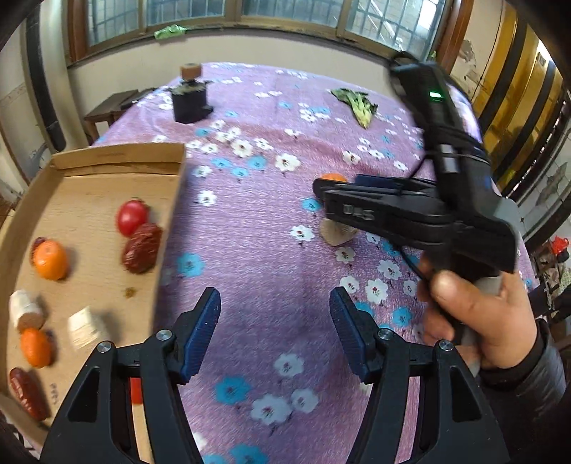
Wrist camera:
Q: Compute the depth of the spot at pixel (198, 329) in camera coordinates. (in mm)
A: ~82 millimetres.
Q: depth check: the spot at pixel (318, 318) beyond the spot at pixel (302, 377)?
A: Yep.
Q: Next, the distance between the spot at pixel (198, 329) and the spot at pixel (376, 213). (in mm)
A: ~103 millimetres.
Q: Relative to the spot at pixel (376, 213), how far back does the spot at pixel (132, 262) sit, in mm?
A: ~30 millimetres.
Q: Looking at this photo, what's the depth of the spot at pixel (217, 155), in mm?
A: ~246 millimetres.
